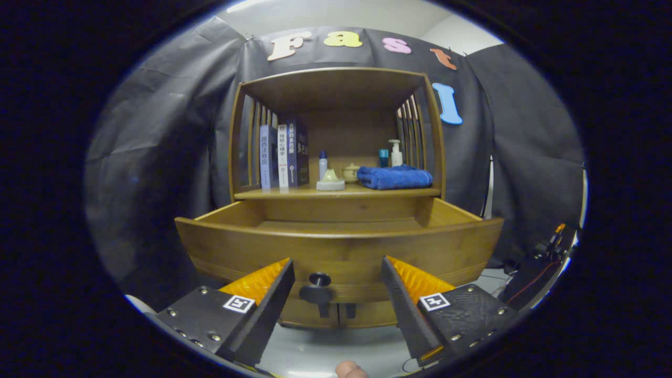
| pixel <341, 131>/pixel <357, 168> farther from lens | Pixel <341, 131> |
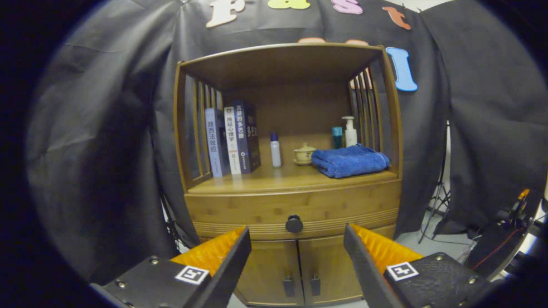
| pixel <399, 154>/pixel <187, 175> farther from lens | Pixel <187, 175> |
